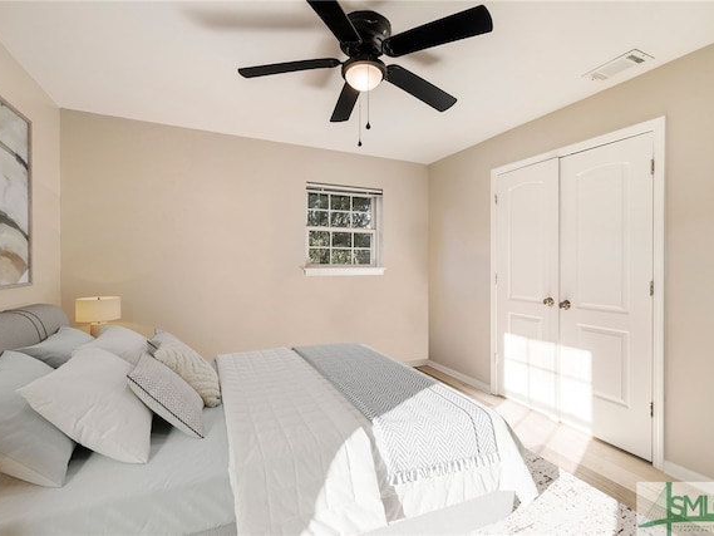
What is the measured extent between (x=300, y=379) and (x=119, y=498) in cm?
102

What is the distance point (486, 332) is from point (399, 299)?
1.11 m

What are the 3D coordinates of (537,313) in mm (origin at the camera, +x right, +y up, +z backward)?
(1591, -397, -3081)

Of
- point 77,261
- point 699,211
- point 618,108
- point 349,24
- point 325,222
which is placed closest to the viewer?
point 349,24

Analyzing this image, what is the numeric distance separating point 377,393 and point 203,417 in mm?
833

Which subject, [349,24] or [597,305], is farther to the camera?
[597,305]

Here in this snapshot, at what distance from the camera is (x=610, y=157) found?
2.51 meters

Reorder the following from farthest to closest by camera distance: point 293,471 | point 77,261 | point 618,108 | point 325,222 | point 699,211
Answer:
point 325,222, point 77,261, point 618,108, point 699,211, point 293,471

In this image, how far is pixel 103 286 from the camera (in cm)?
305

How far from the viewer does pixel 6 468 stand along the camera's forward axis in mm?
1117

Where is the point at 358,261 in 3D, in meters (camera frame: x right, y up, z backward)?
(0.02, 0.08, -4.25)

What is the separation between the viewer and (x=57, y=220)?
9.39ft

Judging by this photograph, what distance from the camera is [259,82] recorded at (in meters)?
2.50

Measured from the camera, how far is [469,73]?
235 centimetres

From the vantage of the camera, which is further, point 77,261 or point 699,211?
point 77,261

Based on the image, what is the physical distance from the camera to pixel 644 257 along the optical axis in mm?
2320

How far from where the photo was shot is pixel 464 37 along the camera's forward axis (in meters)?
1.58

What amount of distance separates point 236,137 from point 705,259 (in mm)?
3766

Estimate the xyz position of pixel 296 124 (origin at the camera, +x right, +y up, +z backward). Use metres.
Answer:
(-0.55, 1.30, -3.24)

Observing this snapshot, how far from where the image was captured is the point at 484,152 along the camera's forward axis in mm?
3608

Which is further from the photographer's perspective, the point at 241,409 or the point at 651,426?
the point at 651,426

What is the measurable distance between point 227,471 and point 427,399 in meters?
0.96

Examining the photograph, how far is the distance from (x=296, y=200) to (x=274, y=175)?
1.11ft
